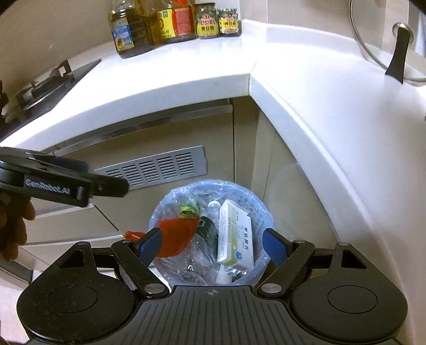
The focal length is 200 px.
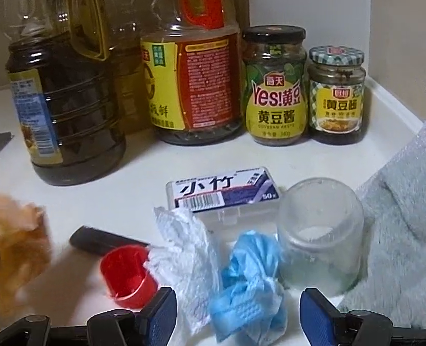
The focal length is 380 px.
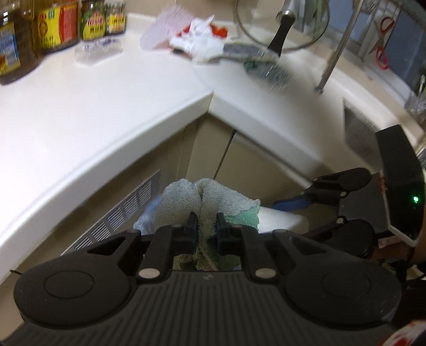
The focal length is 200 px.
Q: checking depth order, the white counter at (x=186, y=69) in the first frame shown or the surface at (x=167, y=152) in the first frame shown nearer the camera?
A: white counter at (x=186, y=69) in the first frame shown
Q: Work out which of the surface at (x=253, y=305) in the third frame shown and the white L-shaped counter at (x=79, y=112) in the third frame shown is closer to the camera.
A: surface at (x=253, y=305) in the third frame shown
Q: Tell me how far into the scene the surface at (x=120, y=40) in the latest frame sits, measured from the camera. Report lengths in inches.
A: 15.4
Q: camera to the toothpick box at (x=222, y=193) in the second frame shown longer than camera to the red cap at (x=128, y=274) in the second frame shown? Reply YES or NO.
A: YES
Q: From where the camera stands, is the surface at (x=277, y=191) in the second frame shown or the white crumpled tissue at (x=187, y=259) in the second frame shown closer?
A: white crumpled tissue at (x=187, y=259) in the second frame shown
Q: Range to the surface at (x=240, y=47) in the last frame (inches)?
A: 15.1
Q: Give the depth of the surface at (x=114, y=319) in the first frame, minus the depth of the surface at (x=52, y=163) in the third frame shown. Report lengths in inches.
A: -4.1
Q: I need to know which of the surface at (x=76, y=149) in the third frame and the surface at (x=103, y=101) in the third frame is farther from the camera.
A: surface at (x=103, y=101) in the third frame
